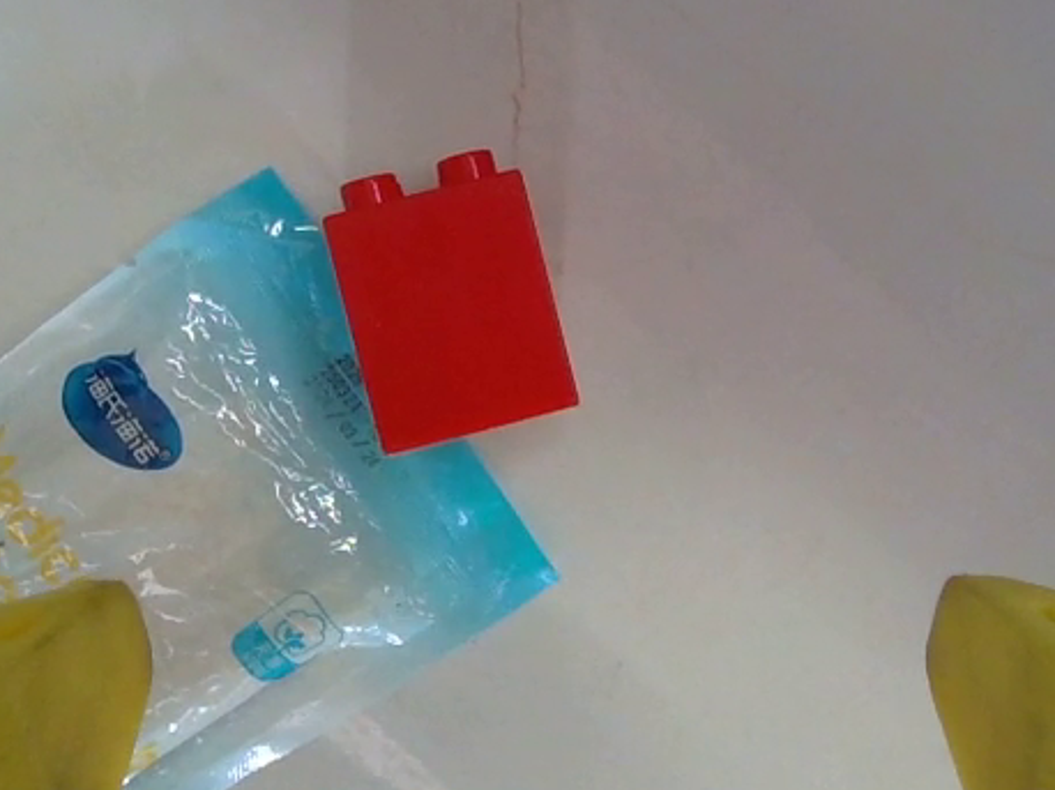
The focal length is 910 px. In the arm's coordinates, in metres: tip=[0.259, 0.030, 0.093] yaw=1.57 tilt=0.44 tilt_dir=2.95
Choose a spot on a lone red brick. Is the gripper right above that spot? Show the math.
Lone red brick: at (452, 314)
Going straight down, the gripper lands at: (499, 468)
Gap right in the picture ~ -0.008 m
Gap up in the picture ~ 0.030 m
Picture right, in the arm's axes = (cos(yaw), sin(yaw)) = (cos(1.57), sin(1.57)) = (0.001, 1.000)
Picture up, in the arm's axes = (-sin(yaw), cos(yaw)) = (-1.000, 0.001)
Move = gap right * picture right + gap up * picture up = -0.008 * (0.001, 1.000) + 0.030 * (-1.000, 0.001) = (-0.030, -0.008) m
Goal = tip + move = (0.259, 0.030) + (-0.030, -0.008) = (0.229, 0.022) m
Length of the move = sqrt((-0.030)**2 + (-0.008)**2) = 0.031 m
Lined up (within 0.02 m)? 0.031 >= 0.02, so no
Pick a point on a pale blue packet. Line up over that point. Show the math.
Pale blue packet: at (176, 475)
Going straight down, the gripper lands at: (499, 468)
Gap right in the picture ~ -0.058 m
Gap up in the picture ~ 0.002 m
Picture right, in the arm's axes = (cos(yaw), sin(yaw)) = (cos(1.57), sin(1.57)) = (0.001, 1.000)
Picture up, in the arm's axes = (-sin(yaw), cos(yaw)) = (-1.000, 0.001)
Move = gap right * picture right + gap up * picture up = -0.058 * (0.001, 1.000) + 0.002 * (-1.000, 0.001) = (-0.002, -0.058) m
Goal = tip + move = (0.259, 0.030) + (-0.002, -0.058) = (0.257, -0.028) m
Length of the move = sqrt((-0.002)**2 + (-0.058)**2) = 0.058 m
Lined up before the move (within 0.02 m)? 0.058 >= 0.02, so no
